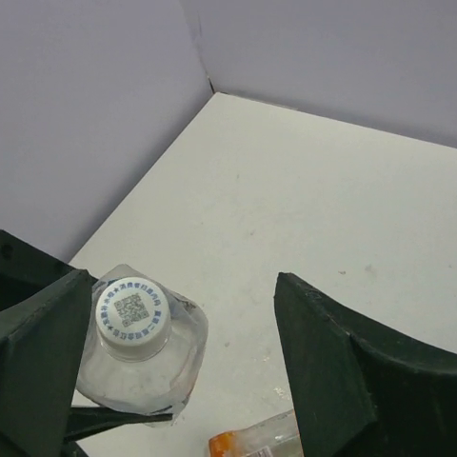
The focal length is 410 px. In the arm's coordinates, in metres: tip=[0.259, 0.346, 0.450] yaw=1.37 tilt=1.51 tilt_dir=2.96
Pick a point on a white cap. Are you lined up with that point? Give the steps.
White cap: pixel (132, 314)
Spot straight below the gripper: (314, 454)
Gap right in the picture ≈ -0.024 m
Gap up in the picture ≈ -0.005 m (measured in the arm's xy plane; from this camera angle, the point appears above the landing spot)
Picture right, in the arm's axes = (cos(yaw), sin(yaw)) = (cos(1.37), sin(1.37)) = (0.199, 0.980)
Picture up, in the arm's axes = (-sin(yaw), cos(yaw)) = (-0.980, 0.199)
Move = gap right × picture right + gap up × picture up = -0.024 × (0.199, 0.980) + (-0.005) × (-0.980, 0.199) = (0.000, -0.025) m
Target = tip + move = (0.259, 0.346) + (0.000, -0.025) = (0.259, 0.321) m
Length of the move = √(0.000² + (-0.025)²) = 0.025 m
Lined up (within 0.02 m)? 0.025 ≥ 0.02, so no
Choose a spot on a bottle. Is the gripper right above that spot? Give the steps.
Bottle: pixel (147, 335)
Spot straight below the gripper: (314, 454)
Gap right in the picture ≈ -0.021 m
Gap up in the picture ≈ -0.012 m (measured in the arm's xy plane; from this camera angle, the point appears above the landing spot)
Picture right, in the arm's axes = (cos(yaw), sin(yaw)) = (cos(1.37), sin(1.37)) = (0.199, 0.980)
Picture up, in the arm's axes = (-sin(yaw), cos(yaw)) = (-0.980, 0.199)
Move = gap right × picture right + gap up × picture up = -0.021 × (0.199, 0.980) + (-0.012) × (-0.980, 0.199) = (0.008, -0.023) m
Target = tip + move = (0.259, 0.346) + (0.008, -0.023) = (0.267, 0.323) m
Length of the move = √(0.008² + (-0.023)²) = 0.024 m
Lined up (within 0.02 m)? 0.024 ≥ 0.02, so no
